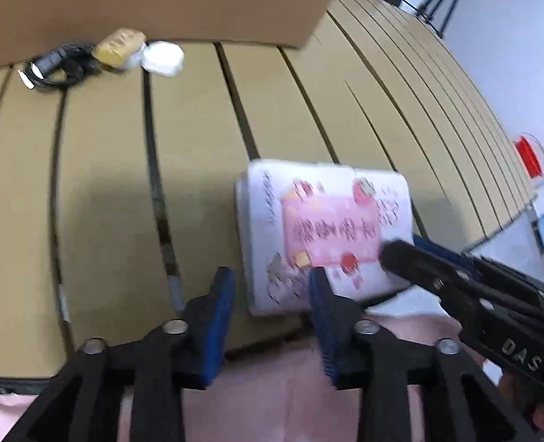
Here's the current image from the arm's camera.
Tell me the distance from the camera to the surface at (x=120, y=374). roughly 2.4 in
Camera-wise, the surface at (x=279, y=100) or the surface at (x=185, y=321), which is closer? the surface at (x=185, y=321)
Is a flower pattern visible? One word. Yes
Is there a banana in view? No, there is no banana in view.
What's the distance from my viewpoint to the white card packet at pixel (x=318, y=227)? roughly 5.4 in
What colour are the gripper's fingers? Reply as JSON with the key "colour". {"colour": "black"}
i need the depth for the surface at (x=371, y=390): roughly 2.1 in
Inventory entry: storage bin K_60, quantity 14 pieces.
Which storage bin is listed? The storage bin listed is K_60.
